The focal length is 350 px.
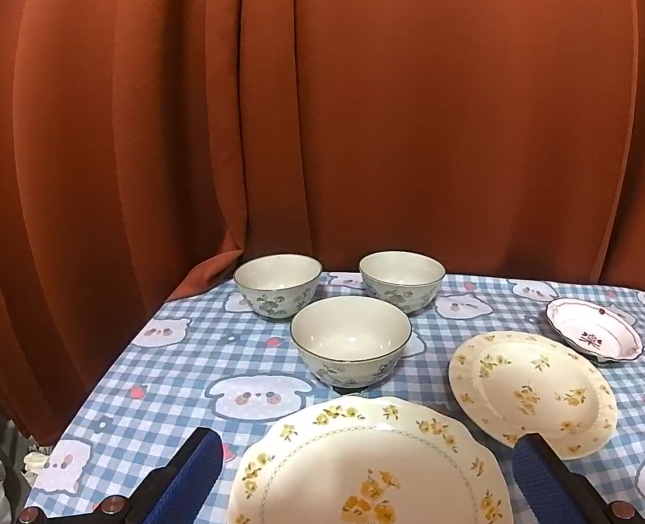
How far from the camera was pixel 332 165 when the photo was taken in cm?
57.6

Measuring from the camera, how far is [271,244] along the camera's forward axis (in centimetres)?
63.7

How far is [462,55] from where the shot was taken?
1.541ft

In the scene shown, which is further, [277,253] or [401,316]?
[277,253]

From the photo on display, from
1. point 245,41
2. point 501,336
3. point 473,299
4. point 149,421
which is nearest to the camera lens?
point 149,421

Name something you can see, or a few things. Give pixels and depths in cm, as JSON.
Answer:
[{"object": "checked tablecloth", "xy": [180, 371], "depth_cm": 40.7}, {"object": "rust-orange curtain", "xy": [362, 104], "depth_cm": 52.7}]

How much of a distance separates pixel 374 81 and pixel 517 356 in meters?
0.460

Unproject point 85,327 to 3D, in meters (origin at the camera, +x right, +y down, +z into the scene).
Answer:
(-0.549, 0.117, 0.660)

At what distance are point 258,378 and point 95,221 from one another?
18.18 inches

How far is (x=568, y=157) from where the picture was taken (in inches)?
19.88

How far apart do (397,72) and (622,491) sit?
25.04 inches

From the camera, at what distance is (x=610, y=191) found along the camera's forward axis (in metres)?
0.502

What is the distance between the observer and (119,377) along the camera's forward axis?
15.62 inches

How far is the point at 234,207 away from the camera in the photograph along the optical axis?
22.73 inches

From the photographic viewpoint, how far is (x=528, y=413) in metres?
0.303

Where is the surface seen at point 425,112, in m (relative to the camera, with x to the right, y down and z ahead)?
(0.158, -0.252, 0.523)

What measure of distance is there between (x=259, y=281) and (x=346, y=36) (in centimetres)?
41.8

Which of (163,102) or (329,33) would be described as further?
(163,102)
